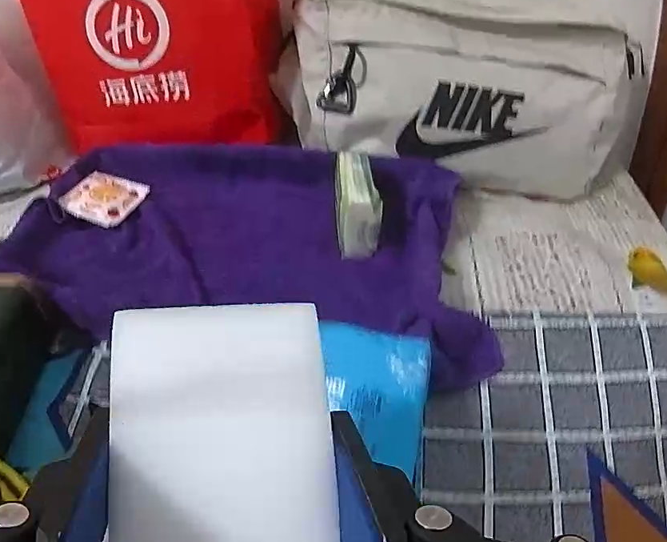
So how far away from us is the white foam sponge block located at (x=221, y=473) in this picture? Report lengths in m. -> 0.096 metres.
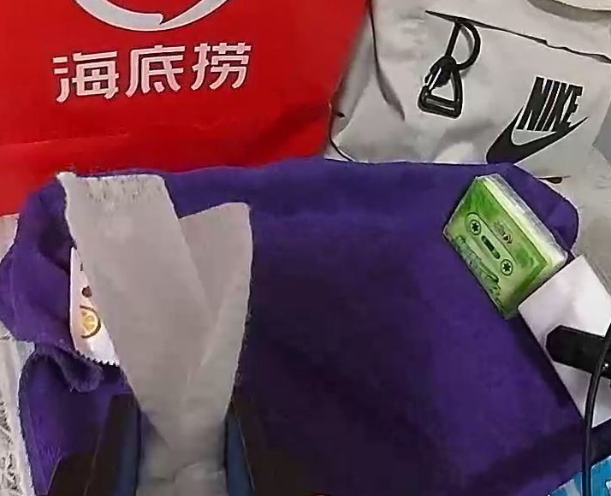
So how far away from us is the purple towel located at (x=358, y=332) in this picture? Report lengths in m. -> 0.279 metres.
